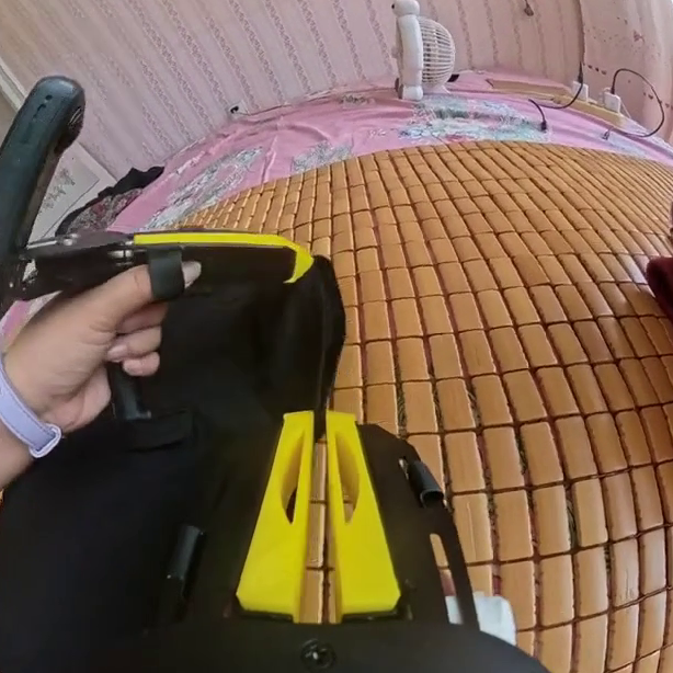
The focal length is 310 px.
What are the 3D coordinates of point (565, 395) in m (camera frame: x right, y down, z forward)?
(0.135, 0.026, 0.151)

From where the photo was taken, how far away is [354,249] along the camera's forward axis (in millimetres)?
283

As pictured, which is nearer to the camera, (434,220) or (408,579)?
(408,579)

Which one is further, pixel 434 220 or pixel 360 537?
pixel 434 220

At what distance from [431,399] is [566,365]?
9.2 centimetres

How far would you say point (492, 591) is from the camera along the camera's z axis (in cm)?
9.8

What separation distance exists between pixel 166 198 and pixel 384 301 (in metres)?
0.696

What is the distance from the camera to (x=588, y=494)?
0.369 feet

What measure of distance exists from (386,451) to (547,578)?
0.113 metres

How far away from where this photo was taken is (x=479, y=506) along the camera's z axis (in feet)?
0.412

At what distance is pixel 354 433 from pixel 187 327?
0.741ft

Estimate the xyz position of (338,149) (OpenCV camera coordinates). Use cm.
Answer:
(0.6, -32.1, 49.0)

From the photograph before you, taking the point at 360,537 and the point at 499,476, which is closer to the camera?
the point at 360,537

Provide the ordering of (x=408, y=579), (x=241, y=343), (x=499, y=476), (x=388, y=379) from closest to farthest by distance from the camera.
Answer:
1. (x=408, y=579)
2. (x=499, y=476)
3. (x=388, y=379)
4. (x=241, y=343)

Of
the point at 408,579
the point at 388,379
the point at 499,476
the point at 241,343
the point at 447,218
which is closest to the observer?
the point at 408,579

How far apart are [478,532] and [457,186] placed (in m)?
0.333

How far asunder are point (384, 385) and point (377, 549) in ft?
0.426

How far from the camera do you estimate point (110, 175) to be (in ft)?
4.147

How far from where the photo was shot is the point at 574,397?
149 mm

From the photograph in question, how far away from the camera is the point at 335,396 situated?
0.624 ft

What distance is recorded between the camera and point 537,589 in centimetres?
9.2

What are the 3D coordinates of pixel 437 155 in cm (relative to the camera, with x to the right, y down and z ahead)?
(13.9, -25.7, 38.9)

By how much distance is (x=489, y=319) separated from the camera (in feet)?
0.652
